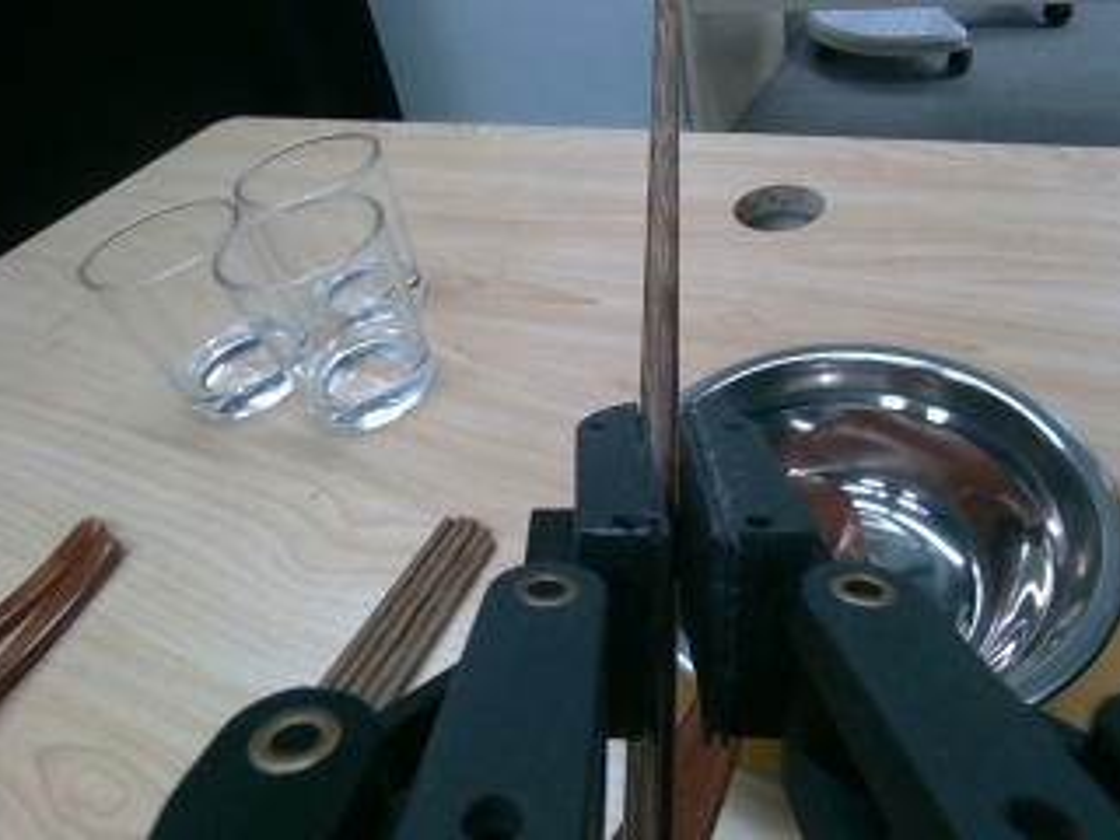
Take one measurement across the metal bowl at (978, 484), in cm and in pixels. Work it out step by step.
Real size ≈ 12.1 cm
Opposite edges: (798, 347), (1114, 624)
Size in the image = √((1114 - 798)² + (624 - 347)²) = 420 px
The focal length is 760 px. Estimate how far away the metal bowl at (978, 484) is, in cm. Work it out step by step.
Depth = focal length · real size / size in the image = 760 · 12.1 / 420 = 21.9 cm
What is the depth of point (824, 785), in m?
0.068
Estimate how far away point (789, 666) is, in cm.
7.7
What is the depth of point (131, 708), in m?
0.266
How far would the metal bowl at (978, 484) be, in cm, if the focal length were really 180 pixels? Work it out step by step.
Depth = focal length · real size / size in the image = 180 · 12.1 / 420 = 5.2 cm
